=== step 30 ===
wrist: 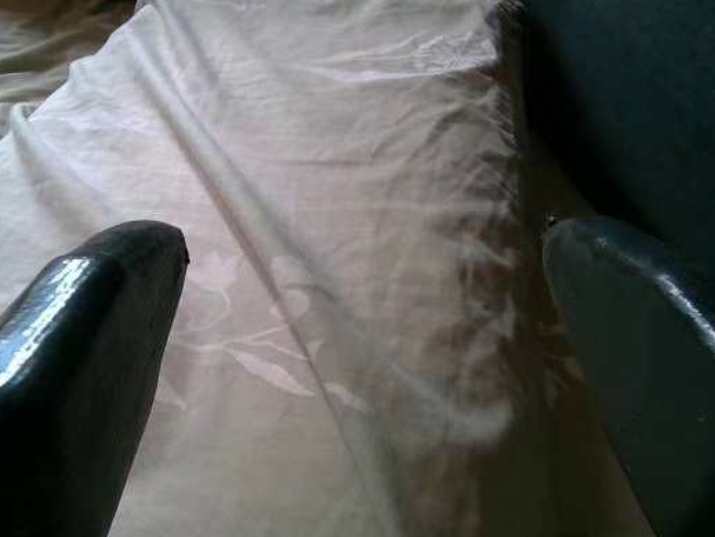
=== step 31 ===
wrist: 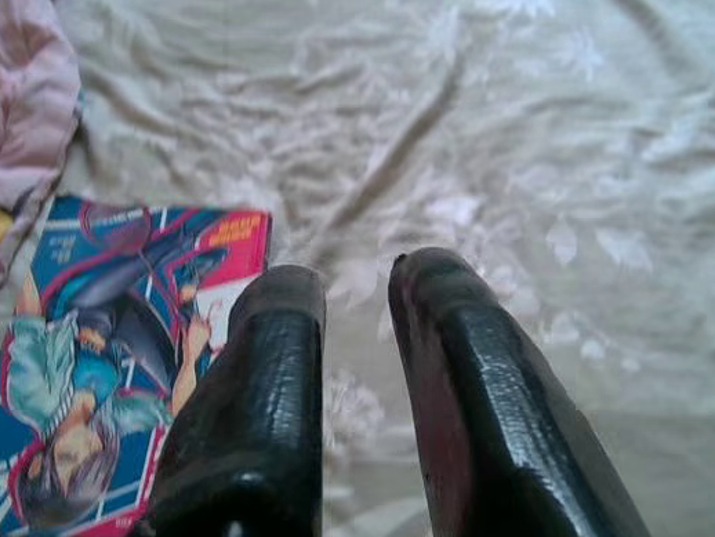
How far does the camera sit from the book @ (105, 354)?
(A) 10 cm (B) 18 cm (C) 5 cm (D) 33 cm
D
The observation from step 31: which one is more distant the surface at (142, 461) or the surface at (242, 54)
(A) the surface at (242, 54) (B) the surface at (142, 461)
A
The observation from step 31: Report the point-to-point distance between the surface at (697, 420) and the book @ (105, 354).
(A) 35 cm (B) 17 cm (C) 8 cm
A
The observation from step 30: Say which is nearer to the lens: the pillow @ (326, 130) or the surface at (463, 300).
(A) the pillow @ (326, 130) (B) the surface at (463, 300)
B
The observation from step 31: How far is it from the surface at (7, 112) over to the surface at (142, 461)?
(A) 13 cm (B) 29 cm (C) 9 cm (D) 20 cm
B
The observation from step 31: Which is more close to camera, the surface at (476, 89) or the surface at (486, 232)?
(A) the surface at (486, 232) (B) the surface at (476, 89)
A
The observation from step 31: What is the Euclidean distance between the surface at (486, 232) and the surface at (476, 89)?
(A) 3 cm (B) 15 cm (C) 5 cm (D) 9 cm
B
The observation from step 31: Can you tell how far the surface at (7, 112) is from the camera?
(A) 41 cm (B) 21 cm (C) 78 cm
A
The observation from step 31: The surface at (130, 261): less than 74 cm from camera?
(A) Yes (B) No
A
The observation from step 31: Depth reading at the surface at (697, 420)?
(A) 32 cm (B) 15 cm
A
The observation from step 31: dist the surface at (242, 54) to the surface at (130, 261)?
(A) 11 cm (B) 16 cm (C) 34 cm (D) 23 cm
D
